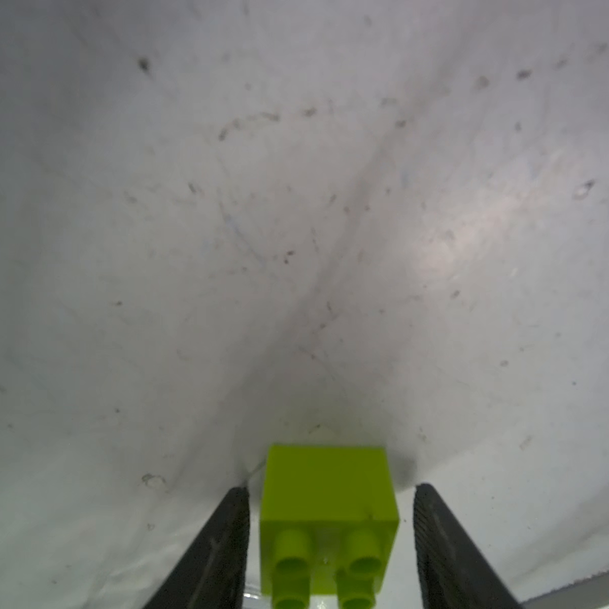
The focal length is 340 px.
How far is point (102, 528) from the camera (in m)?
0.10
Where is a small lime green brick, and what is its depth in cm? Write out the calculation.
Position in the image: (329, 512)
Opposite edges: (260, 527), (397, 527)
Size in the image = 397 - 260 = 137 px
True size: about 3.0 cm
Distance = focal length * true size / size in the image = 340 * 3.0 / 137 = 7.4 cm
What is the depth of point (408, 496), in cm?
10.0
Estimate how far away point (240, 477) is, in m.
0.09
